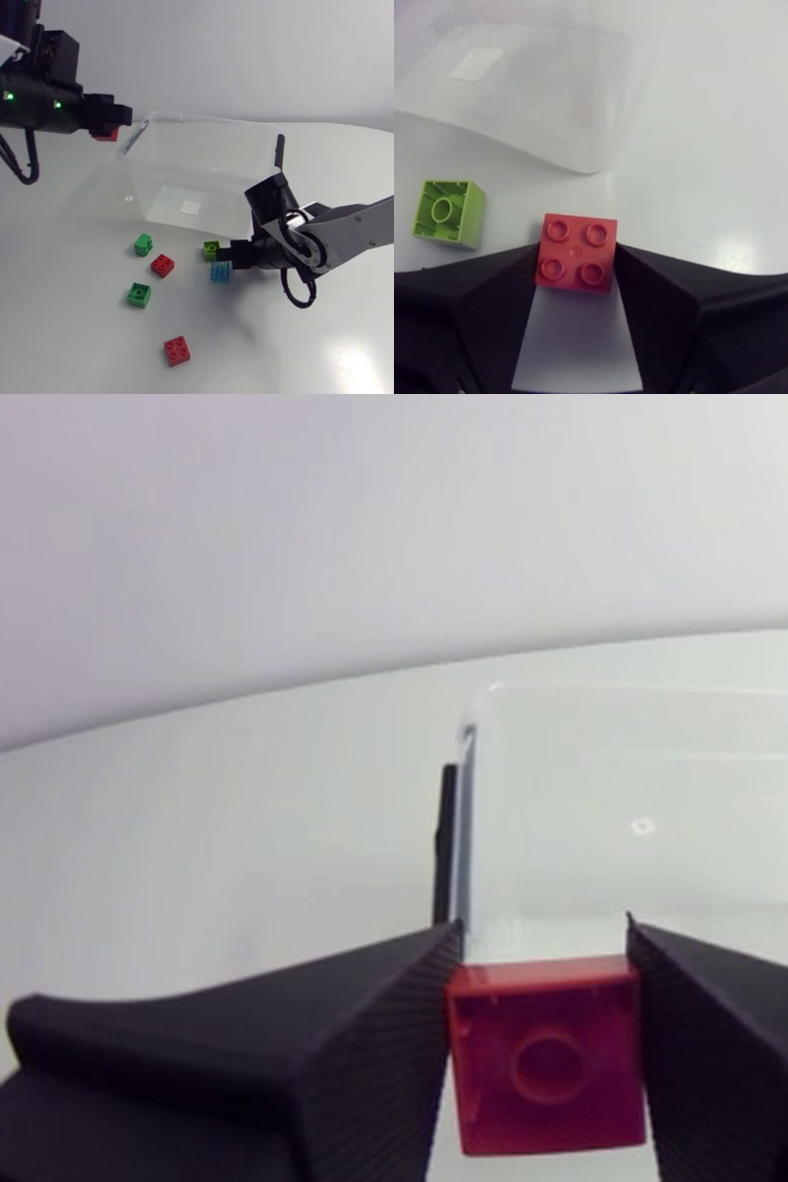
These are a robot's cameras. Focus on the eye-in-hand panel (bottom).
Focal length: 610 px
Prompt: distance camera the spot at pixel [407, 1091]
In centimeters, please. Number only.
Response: 7.2

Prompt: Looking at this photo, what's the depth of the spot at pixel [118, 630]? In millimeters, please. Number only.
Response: 569

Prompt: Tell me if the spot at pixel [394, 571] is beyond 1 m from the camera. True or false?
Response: false

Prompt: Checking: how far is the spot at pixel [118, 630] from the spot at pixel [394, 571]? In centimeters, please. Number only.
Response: 28.8

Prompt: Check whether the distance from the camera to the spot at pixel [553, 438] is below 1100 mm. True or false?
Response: true

